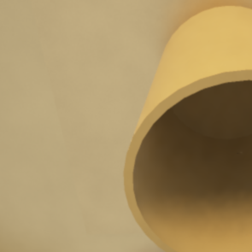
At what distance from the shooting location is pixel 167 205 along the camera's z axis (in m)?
0.15

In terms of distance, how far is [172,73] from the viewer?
0.13m

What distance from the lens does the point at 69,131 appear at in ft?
0.83

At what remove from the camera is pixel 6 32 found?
234 mm

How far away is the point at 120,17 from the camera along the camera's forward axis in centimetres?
21.5

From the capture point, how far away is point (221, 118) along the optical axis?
0.22m

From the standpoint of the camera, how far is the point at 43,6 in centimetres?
22.1

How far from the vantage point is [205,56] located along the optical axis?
12.5cm

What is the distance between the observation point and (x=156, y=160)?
0.17 m
